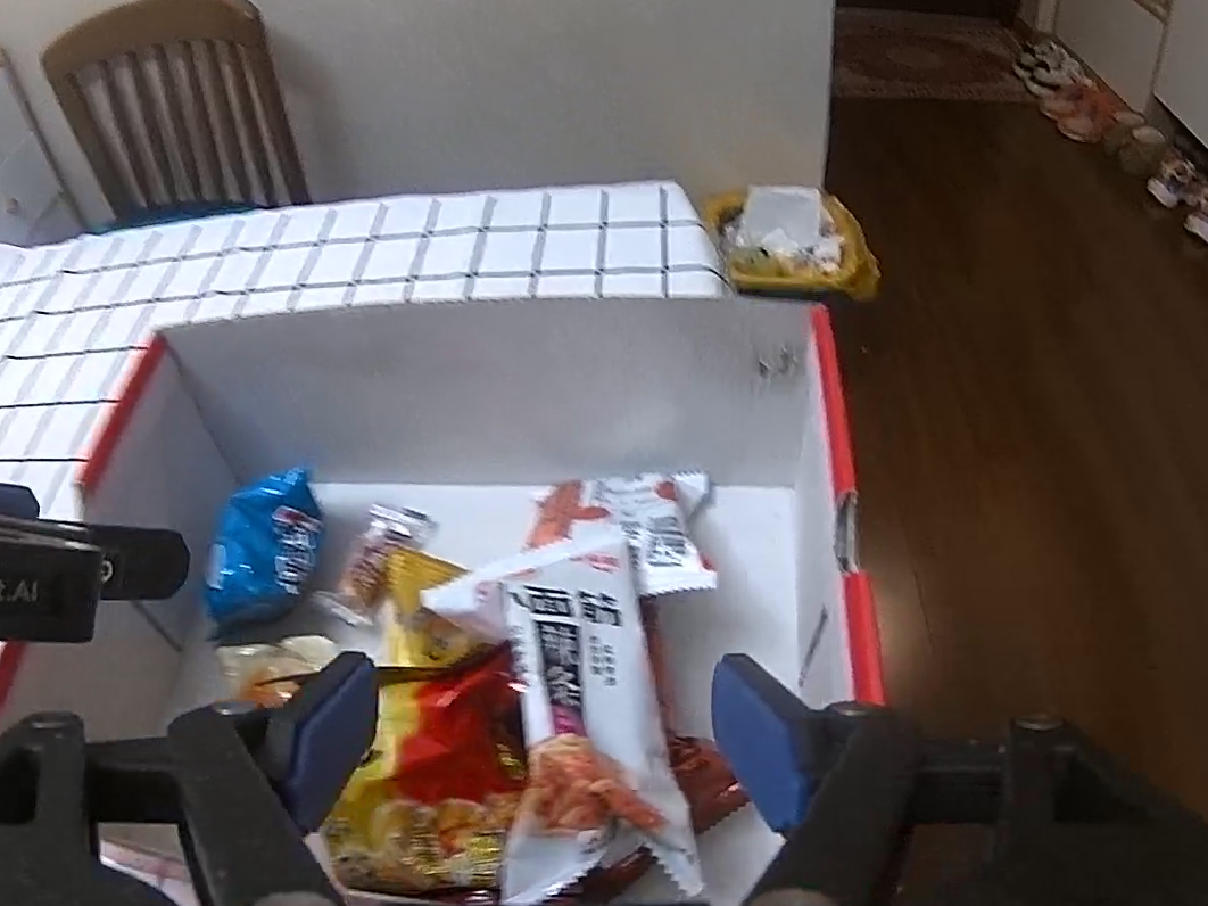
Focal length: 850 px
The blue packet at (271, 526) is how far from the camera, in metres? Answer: approximately 0.352m
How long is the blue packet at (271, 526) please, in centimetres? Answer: approximately 6.7cm
